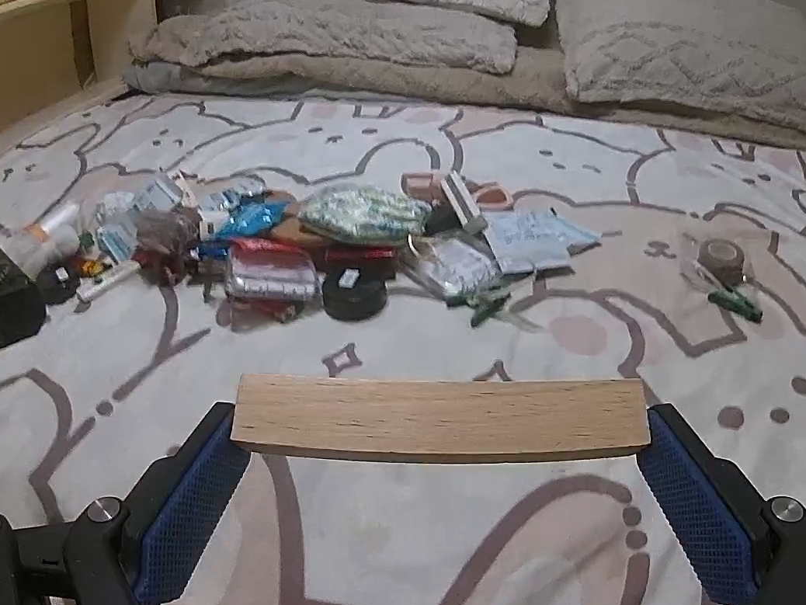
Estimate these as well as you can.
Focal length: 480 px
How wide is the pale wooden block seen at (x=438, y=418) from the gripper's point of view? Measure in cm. 1.9 cm
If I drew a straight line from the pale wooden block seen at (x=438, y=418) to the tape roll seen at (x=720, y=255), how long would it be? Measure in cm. 39.1 cm
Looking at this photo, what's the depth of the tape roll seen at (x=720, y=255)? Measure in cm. 39.4 cm
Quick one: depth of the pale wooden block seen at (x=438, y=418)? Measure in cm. 10.3 cm
